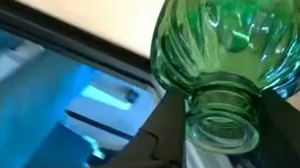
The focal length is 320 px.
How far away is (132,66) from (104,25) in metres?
0.033

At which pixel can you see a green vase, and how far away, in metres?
(232, 43), 0.097 metres

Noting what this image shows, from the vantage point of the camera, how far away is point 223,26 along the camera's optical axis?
97 mm

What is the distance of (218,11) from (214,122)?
3.5 centimetres

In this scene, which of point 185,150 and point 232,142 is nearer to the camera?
point 185,150

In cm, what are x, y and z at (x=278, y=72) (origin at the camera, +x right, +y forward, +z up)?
(4.3, 10.1, 0.4)

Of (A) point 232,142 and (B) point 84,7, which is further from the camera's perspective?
(B) point 84,7

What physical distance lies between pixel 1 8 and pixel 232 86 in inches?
7.07

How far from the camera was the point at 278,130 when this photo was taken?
0.237 feet

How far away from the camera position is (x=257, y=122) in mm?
91

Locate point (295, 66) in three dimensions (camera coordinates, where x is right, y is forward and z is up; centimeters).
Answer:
(5.0, 10.3, 0.6)

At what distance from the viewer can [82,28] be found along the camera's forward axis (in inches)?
8.56

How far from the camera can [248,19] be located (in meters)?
0.097

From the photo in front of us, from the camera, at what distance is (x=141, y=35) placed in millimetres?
204

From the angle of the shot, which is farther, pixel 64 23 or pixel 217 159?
pixel 64 23

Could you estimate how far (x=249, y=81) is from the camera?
95mm

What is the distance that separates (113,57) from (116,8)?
0.036m

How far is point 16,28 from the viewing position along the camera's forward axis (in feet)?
0.732
